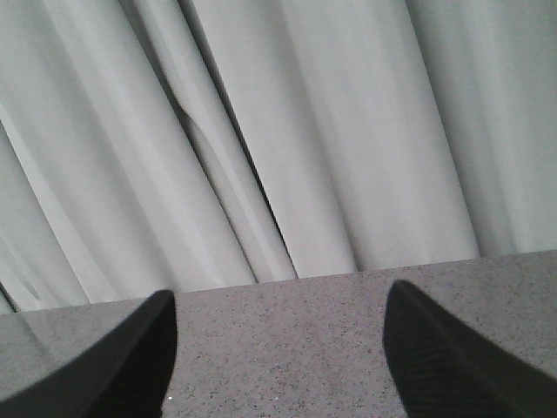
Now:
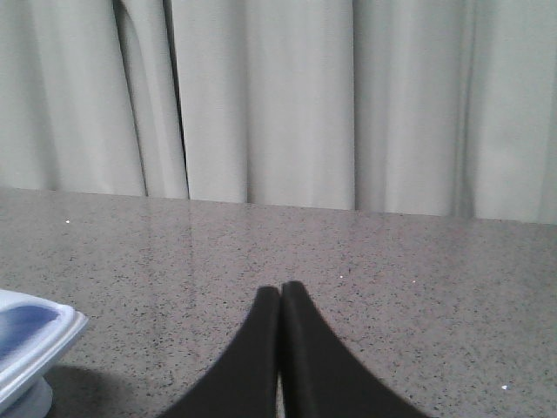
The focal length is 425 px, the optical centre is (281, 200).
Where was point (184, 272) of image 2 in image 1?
[323, 397]
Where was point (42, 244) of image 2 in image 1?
[181, 376]
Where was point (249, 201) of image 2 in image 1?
[359, 269]
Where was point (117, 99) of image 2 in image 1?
[205, 203]
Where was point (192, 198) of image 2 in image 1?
[301, 277]
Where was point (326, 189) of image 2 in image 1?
[441, 240]
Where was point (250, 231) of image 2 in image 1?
[373, 316]
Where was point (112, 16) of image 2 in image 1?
[180, 129]
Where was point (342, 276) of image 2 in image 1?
hidden
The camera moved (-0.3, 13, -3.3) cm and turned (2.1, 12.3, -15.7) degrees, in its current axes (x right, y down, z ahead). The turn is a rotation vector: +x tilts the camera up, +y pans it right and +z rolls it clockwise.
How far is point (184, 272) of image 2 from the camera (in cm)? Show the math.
Same point in image 1: (323, 397)
Lens distortion: small
With the camera's turn undone = (323, 397) rotated by (-2.1, -12.3, 15.7) degrees = (173, 411)
Parallax in y = 411 - 272 = 139 px
Pixels from centre = 411 - 200 = 211 px
Depth = (focal length * move down - pixels from centre * move ahead) / parallax = (425 * 13 - 211 * (-3.3)) / 139 = (5525 - (-696.3)) / 139 = 6221.3 / 139 = 44.8 cm
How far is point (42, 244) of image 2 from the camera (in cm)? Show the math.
Same point in image 1: (181, 376)
Lens distortion: small
With the camera's turn undone = (181, 376) rotated by (-2.1, -12.3, 15.7) degrees = (24, 361)
Parallax in y = 361 - 244 = 117 px
Pixels from centre = 361 - 200 = 161 px
Depth = (focal length * move down - pixels from centre * move ahead) / parallax = (425 * 13 - 161 * (-3.3)) / 117 = (5525 - (-531.3)) / 117 = 6056.3 / 117 = 51.8 cm
